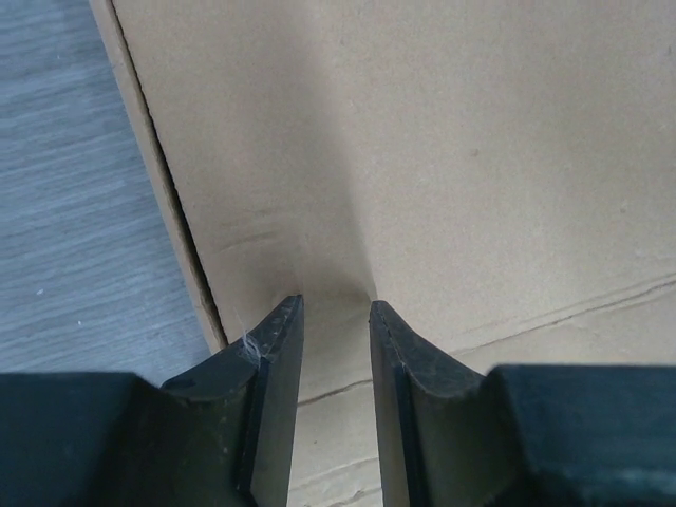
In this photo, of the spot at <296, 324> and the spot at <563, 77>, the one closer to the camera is the spot at <296, 324>.
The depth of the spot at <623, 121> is 16 centimetres.
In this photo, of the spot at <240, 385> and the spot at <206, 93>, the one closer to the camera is the spot at <240, 385>.
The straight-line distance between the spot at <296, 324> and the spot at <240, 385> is 5 centimetres.
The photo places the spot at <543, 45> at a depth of 15 centimetres.
